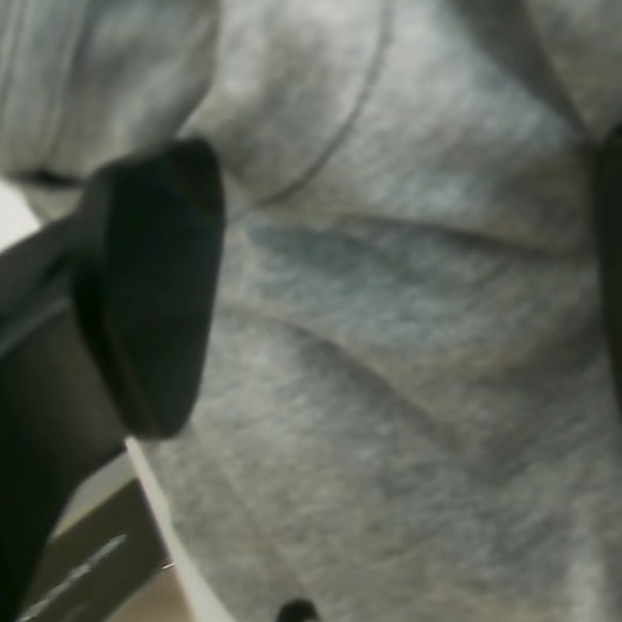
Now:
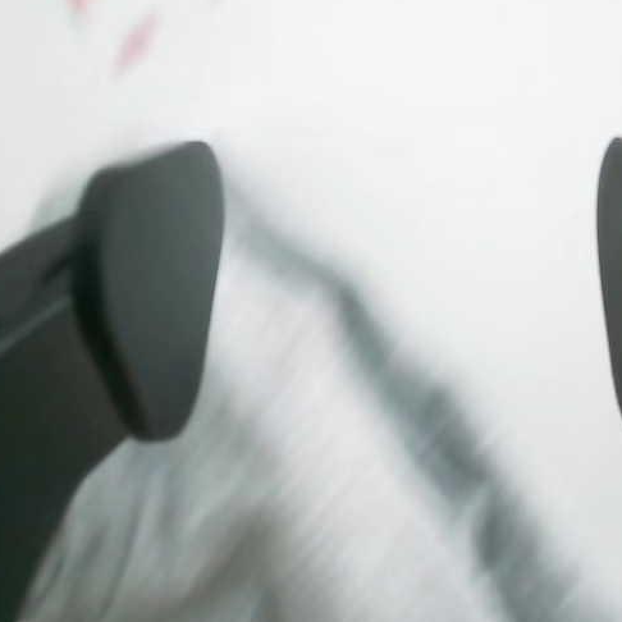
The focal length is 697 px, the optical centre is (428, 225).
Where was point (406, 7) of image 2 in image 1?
out of view
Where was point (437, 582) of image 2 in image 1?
out of view
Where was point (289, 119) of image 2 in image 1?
out of view
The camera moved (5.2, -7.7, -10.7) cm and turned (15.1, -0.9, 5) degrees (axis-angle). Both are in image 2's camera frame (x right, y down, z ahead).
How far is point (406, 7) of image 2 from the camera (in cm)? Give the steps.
In image 1: out of view, so can't triangulate
Estimated depth ≈ 21.5 cm
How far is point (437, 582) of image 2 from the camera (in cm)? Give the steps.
In image 1: out of view, so can't triangulate
Estimated depth ≈ 22.5 cm
